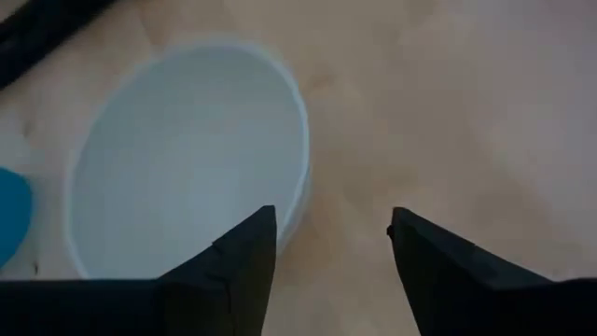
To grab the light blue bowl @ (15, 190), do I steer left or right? Left.
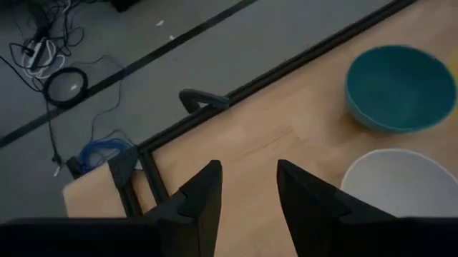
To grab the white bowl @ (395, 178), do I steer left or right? Right.
